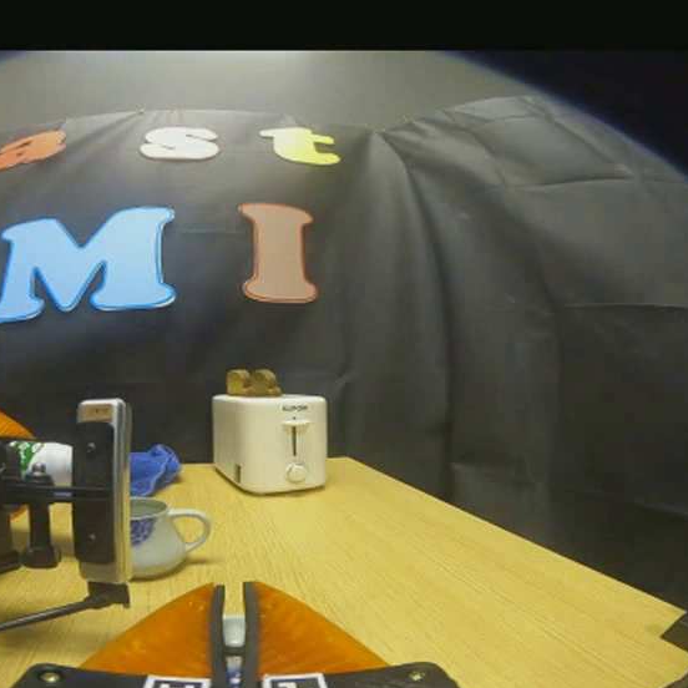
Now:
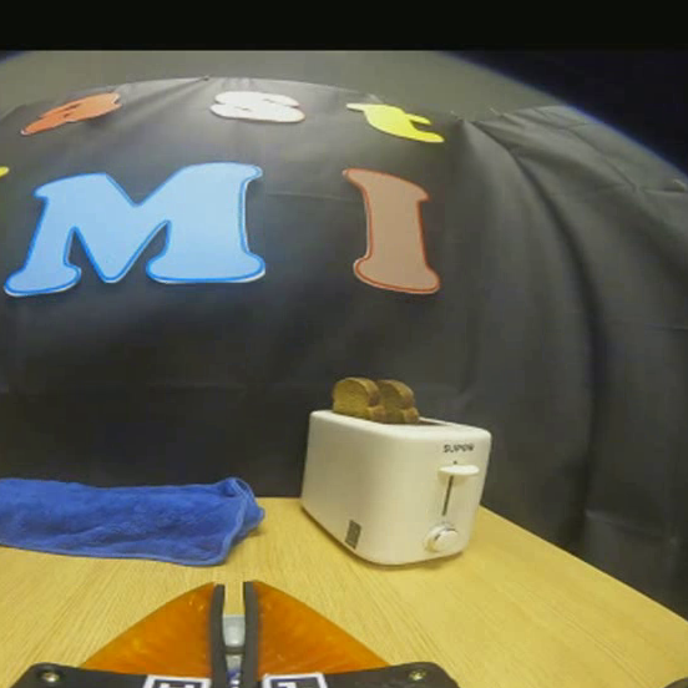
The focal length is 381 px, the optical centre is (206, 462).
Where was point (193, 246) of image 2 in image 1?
[123, 280]
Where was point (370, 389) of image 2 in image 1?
[244, 376]
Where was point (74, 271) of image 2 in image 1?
[38, 302]
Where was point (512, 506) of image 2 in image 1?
[383, 460]
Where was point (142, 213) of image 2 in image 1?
[85, 254]
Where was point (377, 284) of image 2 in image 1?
[261, 299]
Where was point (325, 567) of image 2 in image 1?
[222, 501]
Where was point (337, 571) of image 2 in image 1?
[230, 503]
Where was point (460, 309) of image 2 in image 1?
[337, 309]
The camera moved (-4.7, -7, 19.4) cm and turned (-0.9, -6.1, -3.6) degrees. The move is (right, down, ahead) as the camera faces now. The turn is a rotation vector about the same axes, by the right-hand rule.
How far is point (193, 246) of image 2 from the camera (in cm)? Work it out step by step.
Match in image 1: (123, 280)
Lens distortion: too large to triangulate
Depth ≈ 43.3 cm
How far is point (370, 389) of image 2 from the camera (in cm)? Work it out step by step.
Match in image 1: (244, 376)
Lens distortion: too large to triangulate
Depth ≈ 40.3 cm
